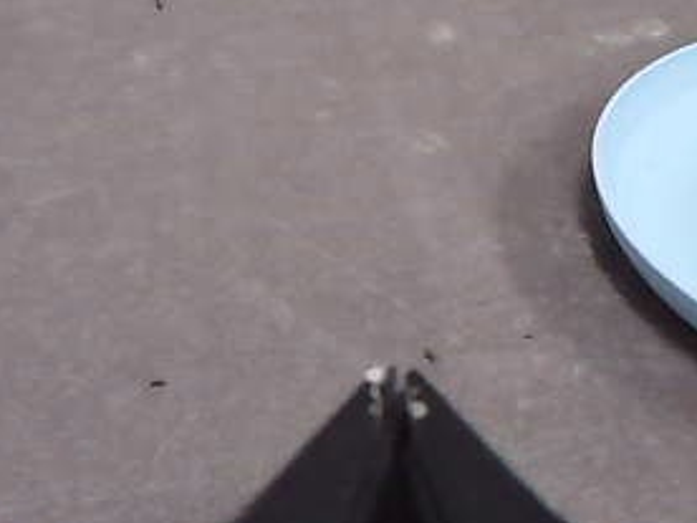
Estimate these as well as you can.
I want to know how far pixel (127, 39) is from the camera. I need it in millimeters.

477 mm

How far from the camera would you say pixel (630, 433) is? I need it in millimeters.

288 mm

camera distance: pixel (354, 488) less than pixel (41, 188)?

yes

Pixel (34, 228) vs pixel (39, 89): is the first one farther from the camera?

no

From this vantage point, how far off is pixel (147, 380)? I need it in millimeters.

311 mm

